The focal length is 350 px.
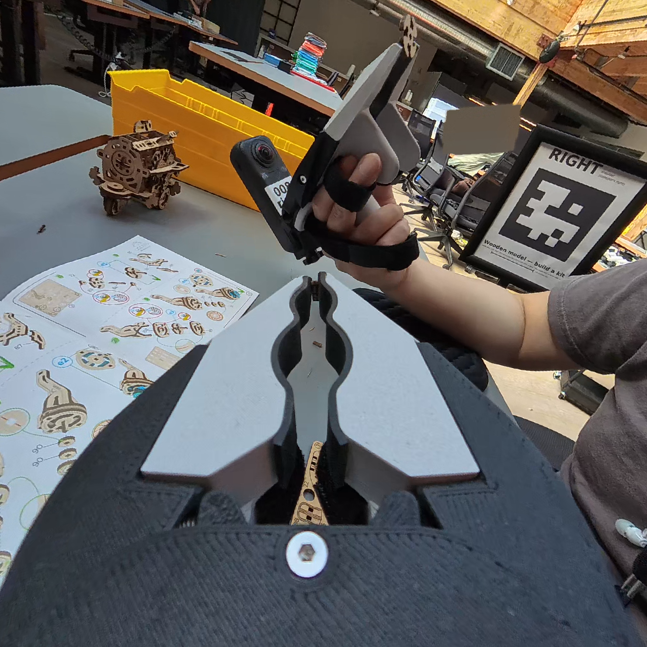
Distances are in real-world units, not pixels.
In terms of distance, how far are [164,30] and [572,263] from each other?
16.232ft

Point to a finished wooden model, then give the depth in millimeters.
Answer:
(136, 167), 356 millimeters

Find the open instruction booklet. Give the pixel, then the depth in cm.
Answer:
[34, 343], 21.1 cm

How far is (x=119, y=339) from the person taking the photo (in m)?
0.252

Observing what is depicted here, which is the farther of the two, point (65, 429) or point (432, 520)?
point (65, 429)

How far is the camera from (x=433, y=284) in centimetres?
41.6

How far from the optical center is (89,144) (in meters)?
0.480

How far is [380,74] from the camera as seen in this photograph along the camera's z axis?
8.38 inches

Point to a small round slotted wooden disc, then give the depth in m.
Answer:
(408, 31), 0.204 m

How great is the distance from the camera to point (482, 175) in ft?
8.689

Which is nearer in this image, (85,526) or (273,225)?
(85,526)

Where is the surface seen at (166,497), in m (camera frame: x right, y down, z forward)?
(-0.027, 0.030, 0.062)

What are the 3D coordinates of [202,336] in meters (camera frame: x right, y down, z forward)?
(-0.098, 0.010, 0.284)

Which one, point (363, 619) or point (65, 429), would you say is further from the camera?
point (65, 429)

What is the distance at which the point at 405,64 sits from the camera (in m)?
0.217

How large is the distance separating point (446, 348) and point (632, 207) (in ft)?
1.907

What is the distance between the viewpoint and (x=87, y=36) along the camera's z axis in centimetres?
360.9

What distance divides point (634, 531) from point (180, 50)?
618.5 cm

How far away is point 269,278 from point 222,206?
0.573ft

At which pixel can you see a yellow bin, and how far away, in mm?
[206,130], 461 mm

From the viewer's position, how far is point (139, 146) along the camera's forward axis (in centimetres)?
35.1
